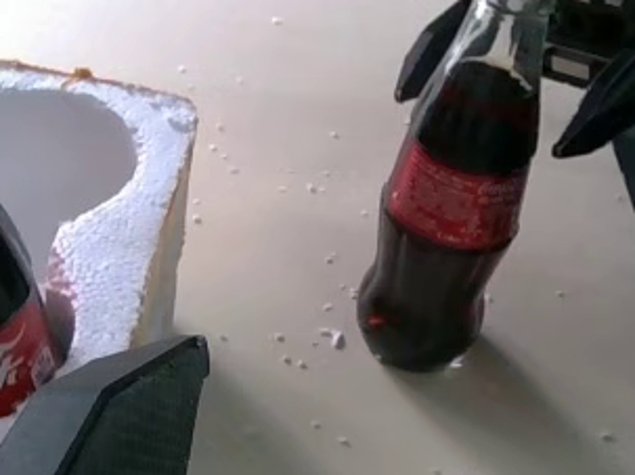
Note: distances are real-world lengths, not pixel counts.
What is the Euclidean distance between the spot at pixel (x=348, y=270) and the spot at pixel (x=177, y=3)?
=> ~28 centimeters
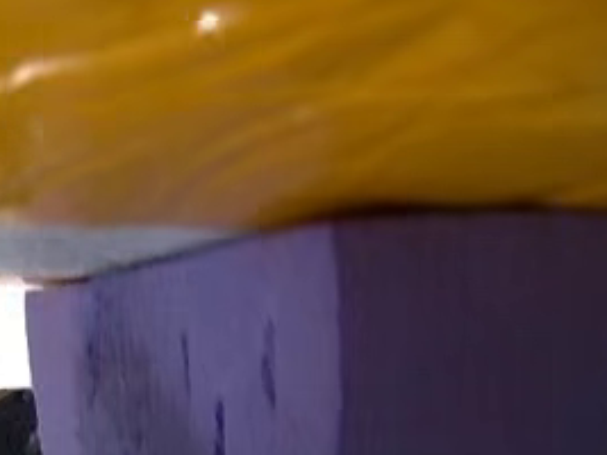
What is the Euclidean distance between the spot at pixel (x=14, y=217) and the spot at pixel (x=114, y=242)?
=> ~1 centimeter
